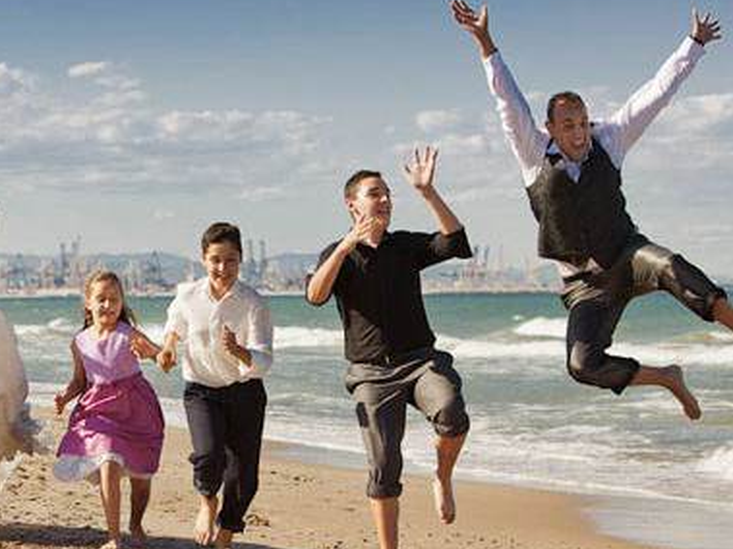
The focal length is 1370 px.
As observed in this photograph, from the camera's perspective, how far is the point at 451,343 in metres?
52.0

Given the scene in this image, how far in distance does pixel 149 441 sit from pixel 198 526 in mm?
572

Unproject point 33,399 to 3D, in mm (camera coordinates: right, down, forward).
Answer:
(-5653, 2123, 23053)

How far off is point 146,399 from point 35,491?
2869 millimetres

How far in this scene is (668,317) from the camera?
236 ft

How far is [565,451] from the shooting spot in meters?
17.1

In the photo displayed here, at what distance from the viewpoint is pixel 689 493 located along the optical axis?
13.6 meters

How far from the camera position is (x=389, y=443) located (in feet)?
25.2

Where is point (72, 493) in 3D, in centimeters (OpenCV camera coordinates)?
(-229, 171, 1058)

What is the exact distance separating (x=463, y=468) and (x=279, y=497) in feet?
12.1

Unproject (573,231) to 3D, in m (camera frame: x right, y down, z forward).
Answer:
(1.07, -0.22, 7.11)

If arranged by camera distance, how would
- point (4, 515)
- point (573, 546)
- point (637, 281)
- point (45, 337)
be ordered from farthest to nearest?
point (45, 337) > point (573, 546) > point (4, 515) > point (637, 281)

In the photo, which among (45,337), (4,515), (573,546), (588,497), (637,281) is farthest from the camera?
(45,337)

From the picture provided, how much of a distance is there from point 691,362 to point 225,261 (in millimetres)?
33220

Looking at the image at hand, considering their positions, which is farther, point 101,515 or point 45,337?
point 45,337

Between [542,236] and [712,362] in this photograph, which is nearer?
[542,236]

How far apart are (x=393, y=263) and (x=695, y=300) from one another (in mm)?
1595

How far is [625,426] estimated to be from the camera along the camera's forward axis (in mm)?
19518

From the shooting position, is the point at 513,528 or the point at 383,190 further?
the point at 513,528

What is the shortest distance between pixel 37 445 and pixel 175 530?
150 centimetres

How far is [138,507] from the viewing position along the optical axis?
820cm

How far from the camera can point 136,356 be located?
25.6ft

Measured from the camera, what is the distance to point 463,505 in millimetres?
12632
